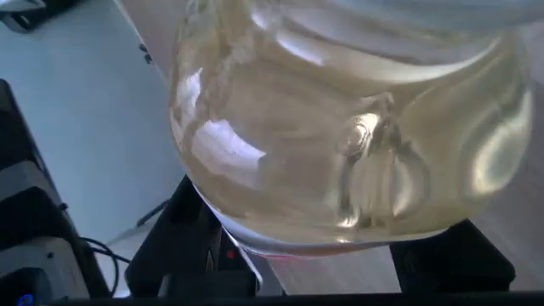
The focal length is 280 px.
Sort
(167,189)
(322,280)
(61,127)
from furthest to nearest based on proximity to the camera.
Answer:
(61,127) > (167,189) > (322,280)

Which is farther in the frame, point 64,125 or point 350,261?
point 64,125

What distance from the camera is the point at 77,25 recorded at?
183.6cm

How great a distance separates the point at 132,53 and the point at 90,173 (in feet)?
2.594

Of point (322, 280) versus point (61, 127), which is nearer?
point (322, 280)

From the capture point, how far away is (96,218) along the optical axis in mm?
1286

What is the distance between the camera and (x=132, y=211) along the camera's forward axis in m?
1.269

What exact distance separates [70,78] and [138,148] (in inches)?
31.44

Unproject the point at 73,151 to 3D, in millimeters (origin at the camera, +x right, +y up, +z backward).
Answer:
(-1055, -4, -1460)

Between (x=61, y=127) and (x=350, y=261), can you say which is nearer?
(x=350, y=261)

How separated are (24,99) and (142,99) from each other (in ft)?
2.649

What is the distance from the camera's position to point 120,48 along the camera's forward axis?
68.61 inches

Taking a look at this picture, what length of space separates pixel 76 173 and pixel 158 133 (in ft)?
1.507

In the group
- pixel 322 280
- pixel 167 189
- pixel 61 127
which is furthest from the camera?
pixel 61 127

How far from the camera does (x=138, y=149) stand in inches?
55.07

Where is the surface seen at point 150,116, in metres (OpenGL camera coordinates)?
(-0.648, 0.183, -1.481)

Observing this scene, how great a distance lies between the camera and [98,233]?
1.257m

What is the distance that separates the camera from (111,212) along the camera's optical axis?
1.286 meters

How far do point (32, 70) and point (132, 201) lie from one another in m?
1.307

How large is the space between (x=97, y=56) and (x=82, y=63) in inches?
4.07

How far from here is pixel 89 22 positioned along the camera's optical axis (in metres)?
1.823

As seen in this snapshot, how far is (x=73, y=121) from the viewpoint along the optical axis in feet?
5.102

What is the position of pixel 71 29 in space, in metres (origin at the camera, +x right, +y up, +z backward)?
(-1.343, 0.816, -1.842)
